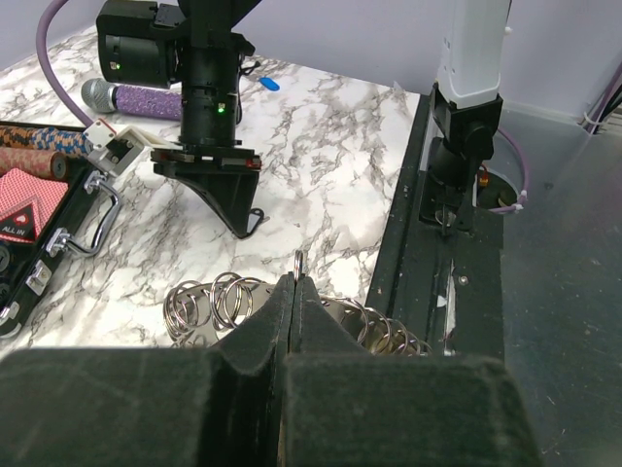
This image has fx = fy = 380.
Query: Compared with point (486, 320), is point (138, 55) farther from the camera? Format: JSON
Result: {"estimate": false}
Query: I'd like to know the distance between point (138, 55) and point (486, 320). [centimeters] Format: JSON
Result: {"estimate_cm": 44.3}
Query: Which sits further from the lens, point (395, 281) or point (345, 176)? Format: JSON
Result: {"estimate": "point (345, 176)"}
